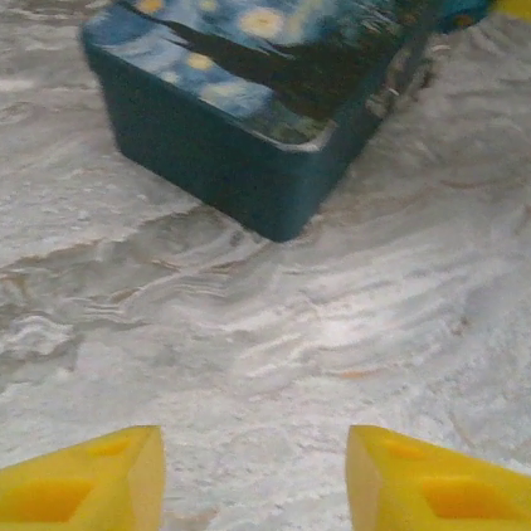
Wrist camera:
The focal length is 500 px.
<question>Is moving up or moving down in the wrist cam view what aims the gripper at the painted box @ x=251, y=77? Tell me briefly.</question>
<answer>The answer is up.</answer>
<question>gripper pushed 8 cm where it points... still short of the painted box @ x=251, y=77? Answer yes or no.</question>
<answer>Yes.</answer>
